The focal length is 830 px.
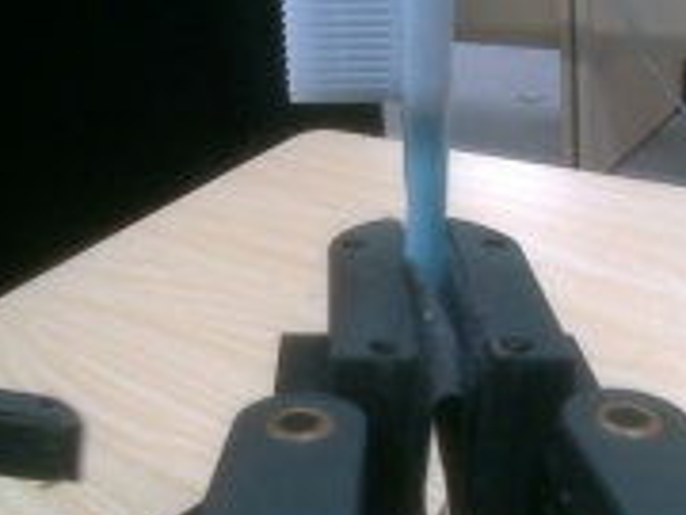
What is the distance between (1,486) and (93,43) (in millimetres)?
1097

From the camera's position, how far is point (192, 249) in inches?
21.21

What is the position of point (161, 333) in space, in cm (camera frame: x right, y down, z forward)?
(-10.1, 4.2, 46.2)

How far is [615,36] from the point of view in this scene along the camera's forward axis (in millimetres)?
1632

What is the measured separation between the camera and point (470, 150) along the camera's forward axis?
214.0 cm

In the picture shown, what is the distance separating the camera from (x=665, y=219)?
0.483 metres

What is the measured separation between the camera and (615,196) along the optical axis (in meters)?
0.516

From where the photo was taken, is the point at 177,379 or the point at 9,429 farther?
the point at 177,379

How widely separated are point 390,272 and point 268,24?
1476mm

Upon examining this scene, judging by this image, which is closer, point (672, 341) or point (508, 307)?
point (508, 307)

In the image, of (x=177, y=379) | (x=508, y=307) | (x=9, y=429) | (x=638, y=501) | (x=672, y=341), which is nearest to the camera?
(x=638, y=501)

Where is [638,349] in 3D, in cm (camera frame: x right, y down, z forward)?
(13.7, 4.3, 38.7)

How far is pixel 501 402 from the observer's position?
0.248 feet

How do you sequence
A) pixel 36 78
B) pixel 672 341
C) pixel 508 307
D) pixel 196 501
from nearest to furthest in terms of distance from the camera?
pixel 508 307 → pixel 196 501 → pixel 672 341 → pixel 36 78

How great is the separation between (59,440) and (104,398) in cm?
21.3

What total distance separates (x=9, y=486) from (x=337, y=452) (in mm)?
352

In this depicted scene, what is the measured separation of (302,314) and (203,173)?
1.188 meters

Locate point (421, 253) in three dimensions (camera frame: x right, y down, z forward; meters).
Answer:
(0.009, 0.000, 0.095)

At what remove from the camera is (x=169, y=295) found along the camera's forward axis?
496 millimetres

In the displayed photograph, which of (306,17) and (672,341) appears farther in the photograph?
(672,341)

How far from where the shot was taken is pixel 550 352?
0.075 m

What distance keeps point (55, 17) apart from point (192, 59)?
29.1 cm

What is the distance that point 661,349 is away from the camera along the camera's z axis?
38.4 centimetres
